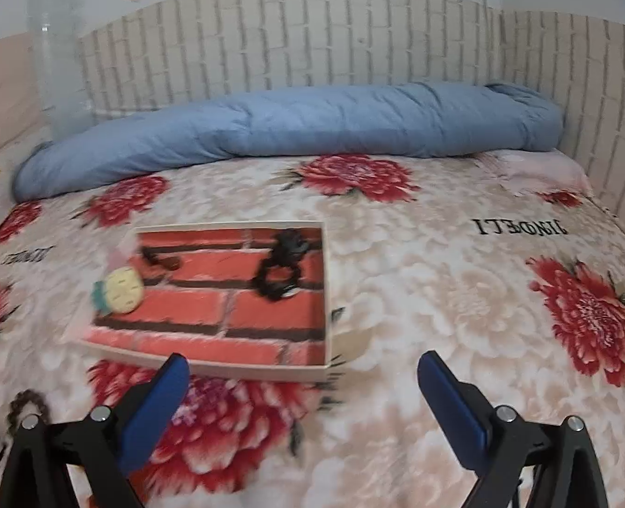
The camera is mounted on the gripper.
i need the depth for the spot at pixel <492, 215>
49.9 cm.

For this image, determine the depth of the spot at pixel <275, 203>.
52.5 cm.

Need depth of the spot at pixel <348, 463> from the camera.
20.1 cm.

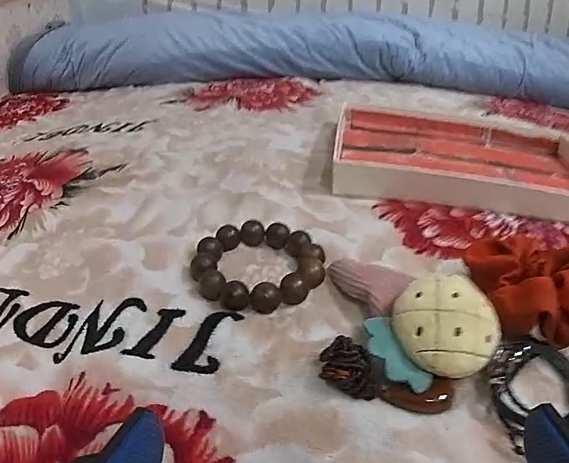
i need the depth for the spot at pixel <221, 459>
17.3 cm.

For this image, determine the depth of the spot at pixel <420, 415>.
19.5 cm.

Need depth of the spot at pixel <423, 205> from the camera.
38.9 cm.

